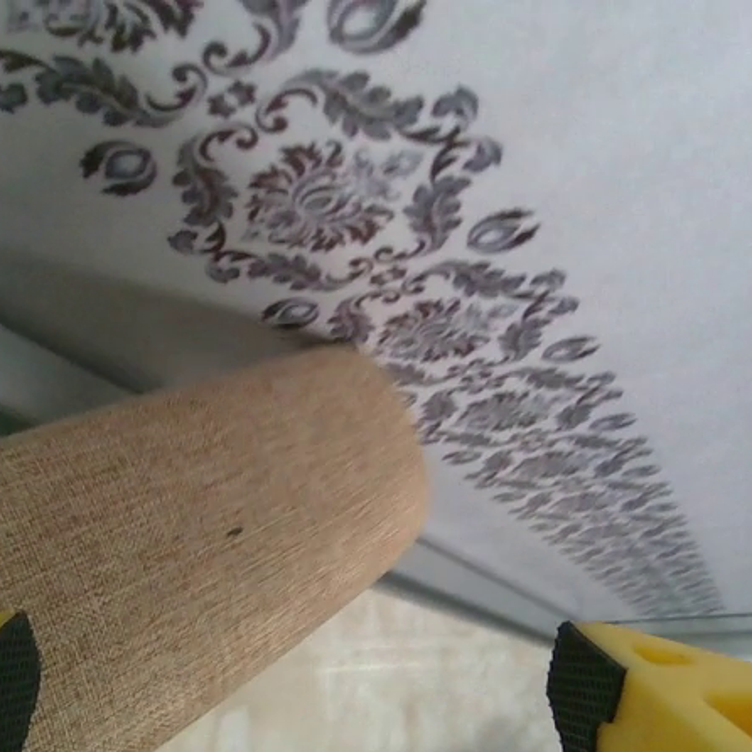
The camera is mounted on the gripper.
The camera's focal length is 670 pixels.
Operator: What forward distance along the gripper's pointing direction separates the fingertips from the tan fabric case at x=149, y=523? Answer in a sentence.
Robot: The gripper's remaining advance to be level with the tan fabric case at x=149, y=523 is 3.0 cm.
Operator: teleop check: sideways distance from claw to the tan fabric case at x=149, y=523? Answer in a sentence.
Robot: The sideways correction needed to align the end effector with the tan fabric case at x=149, y=523 is 2.6 cm left.
